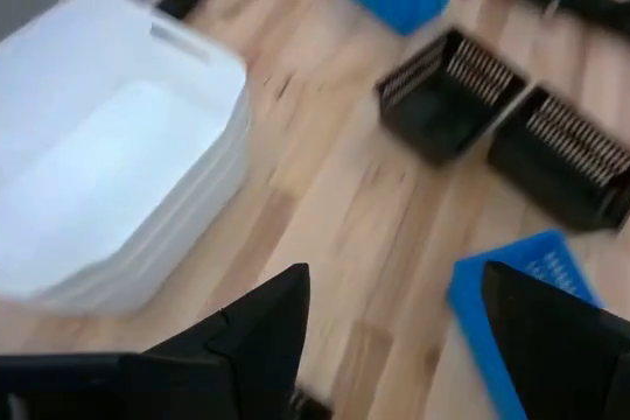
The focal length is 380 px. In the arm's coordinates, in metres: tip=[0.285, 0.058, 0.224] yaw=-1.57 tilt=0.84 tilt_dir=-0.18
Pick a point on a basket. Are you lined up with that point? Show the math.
Basket: pixel (446, 93)
Going straight down, the gripper lands at: (319, 363)
Offset right in the image ≈ 0.140 m
Offset up in the image ≈ 0.310 m
Image right, in the arm's axes = (cos(yaw), sin(yaw)) = (cos(-1.57), sin(-1.57)) = (0.001, -1.000)
Image up, in the arm's axes = (-sin(yaw), cos(yaw)) = (1.000, 0.001)
Move = offset right × image right + offset up × image up = 0.140 × (0.001, -1.000) + 0.310 × (1.000, 0.001) = (0.310, -0.140) m
New position = tip + move = (0.285, 0.058) + (0.310, -0.140) = (0.595, -0.082) m
Distance to move = √(0.310² + (-0.140)²) = 0.340 m
Lined up (within 0.02 m)? 0.340 ≥ 0.02, so no
